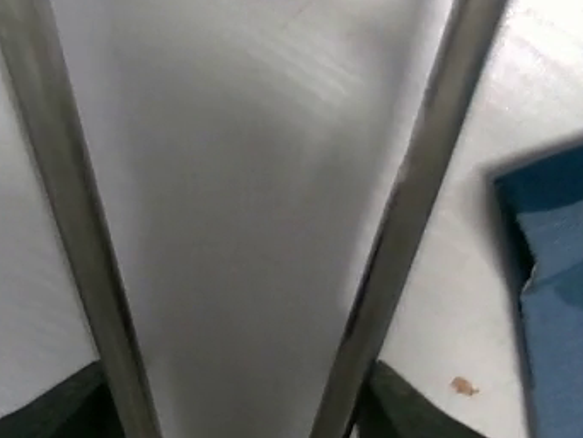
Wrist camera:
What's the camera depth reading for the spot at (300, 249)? Maybe 0.134 m.
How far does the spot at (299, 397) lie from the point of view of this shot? 0.149 m.
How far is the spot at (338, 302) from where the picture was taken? The camera is 0.139 m from the spot at (338, 302).
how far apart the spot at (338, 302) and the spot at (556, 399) Close to 0.055 m.
